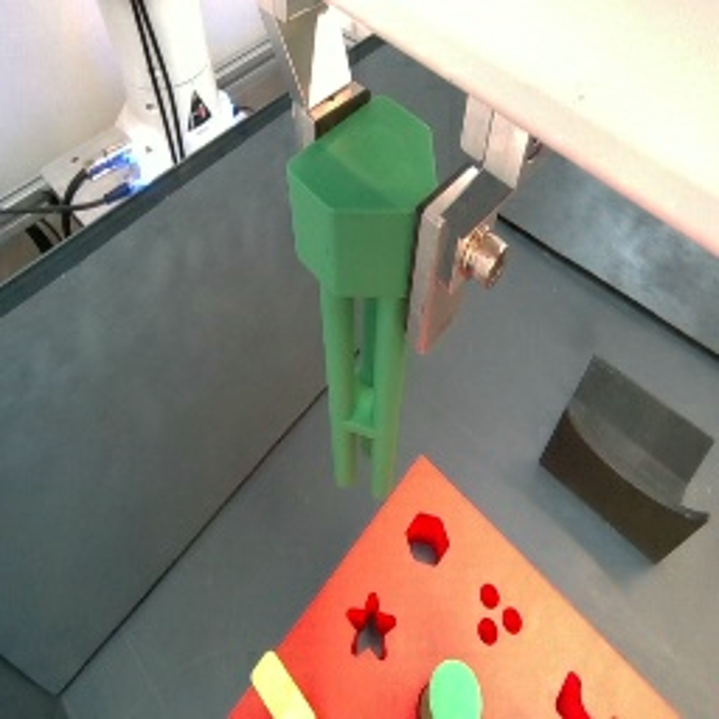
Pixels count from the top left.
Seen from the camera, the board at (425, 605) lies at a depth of 338 mm.
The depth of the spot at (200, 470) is 414 mm.
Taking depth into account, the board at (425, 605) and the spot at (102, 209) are 573 mm apart.
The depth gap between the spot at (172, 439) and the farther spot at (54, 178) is 272 mm.
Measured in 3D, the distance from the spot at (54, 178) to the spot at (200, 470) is 500 mm.
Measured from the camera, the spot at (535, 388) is 488 mm away.
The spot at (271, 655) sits 232 mm from the camera.
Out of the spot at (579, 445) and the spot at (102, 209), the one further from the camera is the spot at (102, 209).
